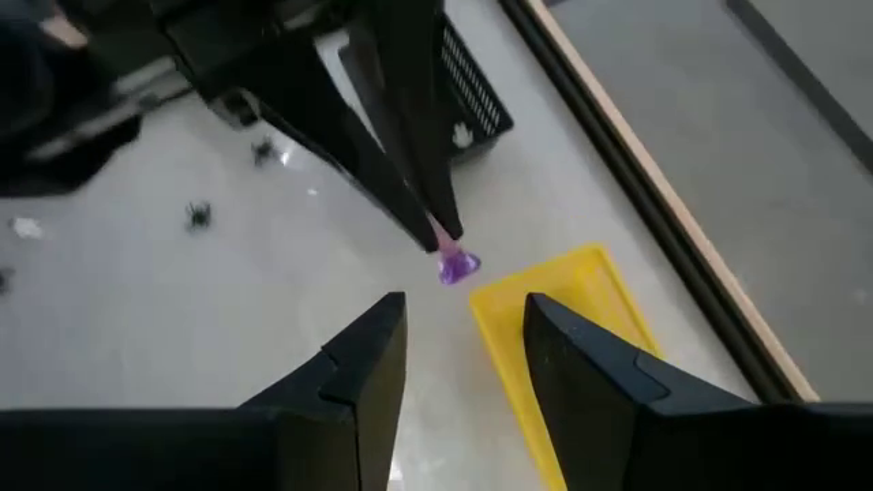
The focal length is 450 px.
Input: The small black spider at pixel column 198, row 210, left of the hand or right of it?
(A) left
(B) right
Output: (A)
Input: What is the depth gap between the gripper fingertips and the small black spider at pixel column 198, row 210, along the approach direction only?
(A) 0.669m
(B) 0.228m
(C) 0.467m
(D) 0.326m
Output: (D)
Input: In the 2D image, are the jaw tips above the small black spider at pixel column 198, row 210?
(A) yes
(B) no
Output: (B)
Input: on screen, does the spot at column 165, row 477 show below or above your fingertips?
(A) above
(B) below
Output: (B)
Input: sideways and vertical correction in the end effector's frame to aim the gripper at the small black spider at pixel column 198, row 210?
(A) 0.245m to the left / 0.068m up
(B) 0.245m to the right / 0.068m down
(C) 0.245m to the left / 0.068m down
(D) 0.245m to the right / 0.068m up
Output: (C)
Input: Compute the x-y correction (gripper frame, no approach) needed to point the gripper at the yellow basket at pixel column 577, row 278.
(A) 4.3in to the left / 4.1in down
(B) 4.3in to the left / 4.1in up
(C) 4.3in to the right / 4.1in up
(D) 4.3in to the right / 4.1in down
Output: (D)
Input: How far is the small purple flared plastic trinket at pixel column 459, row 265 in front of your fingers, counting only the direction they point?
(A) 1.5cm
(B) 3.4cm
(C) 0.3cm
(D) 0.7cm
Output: (B)
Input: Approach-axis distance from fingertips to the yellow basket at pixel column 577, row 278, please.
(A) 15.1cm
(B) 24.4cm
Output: (B)
